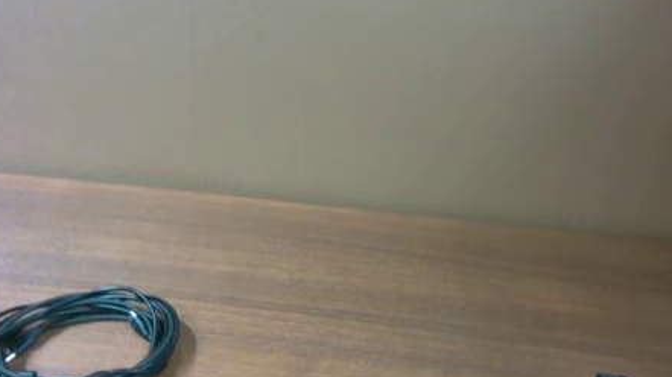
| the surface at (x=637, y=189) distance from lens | 61.2 centimetres |
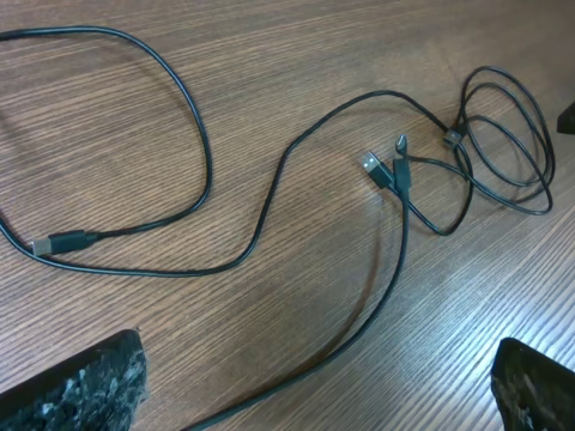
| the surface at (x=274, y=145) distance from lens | 27.1 centimetres |
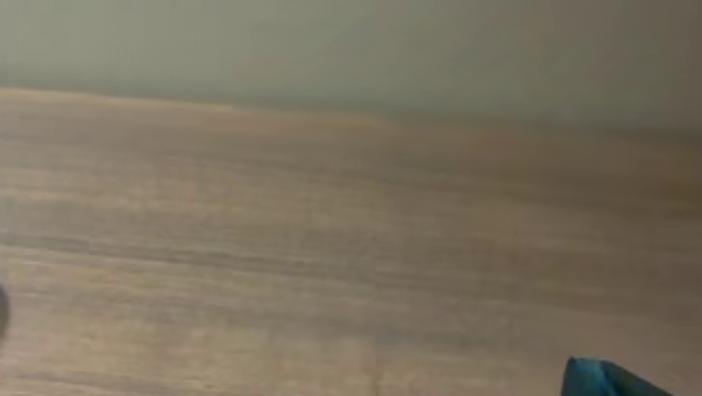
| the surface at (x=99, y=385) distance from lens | 33.3 centimetres |
